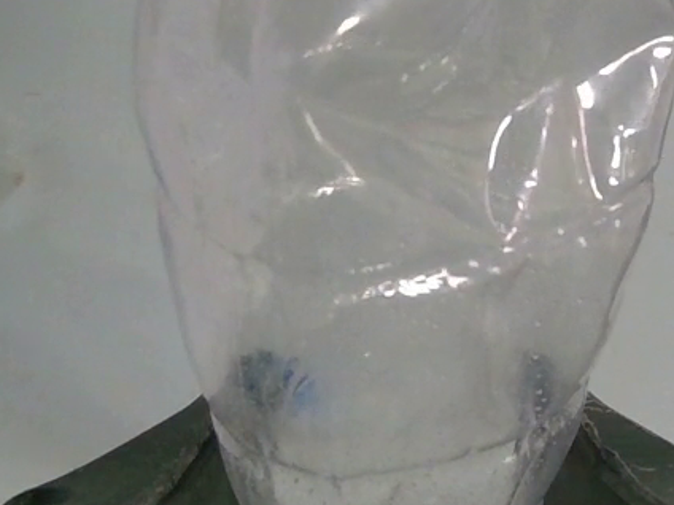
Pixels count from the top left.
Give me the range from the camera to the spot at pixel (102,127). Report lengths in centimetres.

42.7cm.

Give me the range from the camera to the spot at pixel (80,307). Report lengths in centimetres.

39.5cm.

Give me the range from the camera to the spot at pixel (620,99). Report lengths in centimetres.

33.2cm.

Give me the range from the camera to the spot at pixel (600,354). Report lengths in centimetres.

30.4cm.

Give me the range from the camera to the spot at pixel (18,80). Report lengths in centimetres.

45.7cm.

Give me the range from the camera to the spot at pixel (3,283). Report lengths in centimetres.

41.5cm.

